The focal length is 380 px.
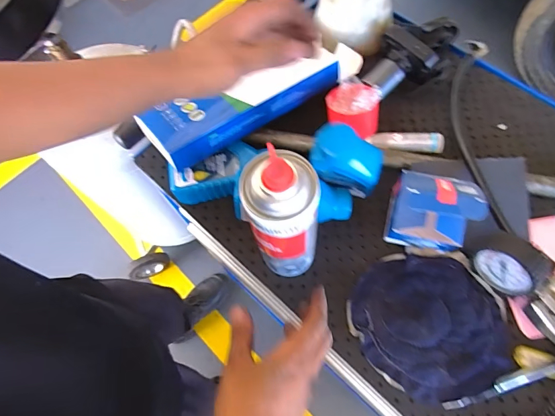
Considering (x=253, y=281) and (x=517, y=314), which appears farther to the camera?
(x=253, y=281)

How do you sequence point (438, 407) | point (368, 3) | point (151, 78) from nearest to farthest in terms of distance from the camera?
1. point (151, 78)
2. point (438, 407)
3. point (368, 3)

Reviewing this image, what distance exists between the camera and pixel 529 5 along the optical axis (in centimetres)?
131.6

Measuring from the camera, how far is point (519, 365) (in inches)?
16.15

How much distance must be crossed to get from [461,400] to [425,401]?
3.7cm

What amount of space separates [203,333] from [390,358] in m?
1.025

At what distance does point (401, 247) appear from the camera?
469 mm

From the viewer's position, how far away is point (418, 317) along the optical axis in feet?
1.388

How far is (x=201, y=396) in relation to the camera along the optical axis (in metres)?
0.646

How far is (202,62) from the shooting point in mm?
338

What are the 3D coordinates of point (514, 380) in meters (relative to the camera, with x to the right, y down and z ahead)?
(0.251, 0.182, 0.400)

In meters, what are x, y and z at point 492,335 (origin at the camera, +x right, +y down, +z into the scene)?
(0.240, 0.142, 0.421)

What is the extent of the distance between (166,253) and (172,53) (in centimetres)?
112.4

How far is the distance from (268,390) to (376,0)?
483mm

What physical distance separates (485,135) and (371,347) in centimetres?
33.0

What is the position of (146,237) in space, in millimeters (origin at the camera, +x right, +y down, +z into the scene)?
(-452, 103, 1318)

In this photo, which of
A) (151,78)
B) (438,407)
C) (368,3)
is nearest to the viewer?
(151,78)

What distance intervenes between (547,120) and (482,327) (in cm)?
30.8

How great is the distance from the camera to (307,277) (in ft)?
1.542

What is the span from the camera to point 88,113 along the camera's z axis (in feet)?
1.165

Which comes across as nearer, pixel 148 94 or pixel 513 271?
pixel 148 94

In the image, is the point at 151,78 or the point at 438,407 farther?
the point at 438,407

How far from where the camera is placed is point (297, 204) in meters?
0.298
